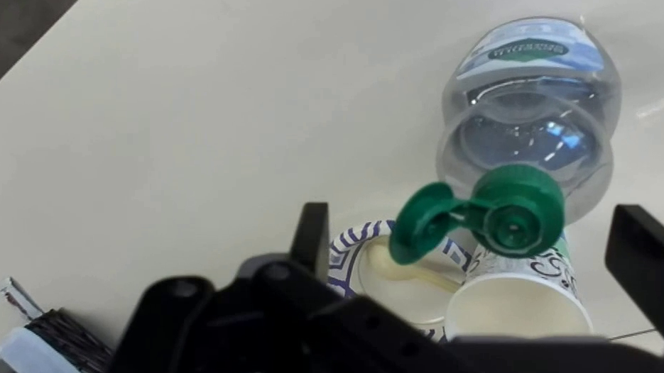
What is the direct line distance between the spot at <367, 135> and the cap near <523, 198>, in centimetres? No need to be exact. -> The distance is about 26 centimetres.
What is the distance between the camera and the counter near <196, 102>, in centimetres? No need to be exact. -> About 45 centimetres.
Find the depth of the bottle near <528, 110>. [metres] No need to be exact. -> Maybe 0.18 metres.
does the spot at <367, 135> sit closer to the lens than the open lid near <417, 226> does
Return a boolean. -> false
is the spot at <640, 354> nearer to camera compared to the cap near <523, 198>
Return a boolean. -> true
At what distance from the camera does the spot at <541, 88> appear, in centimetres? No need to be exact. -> Approximately 20 centimetres.
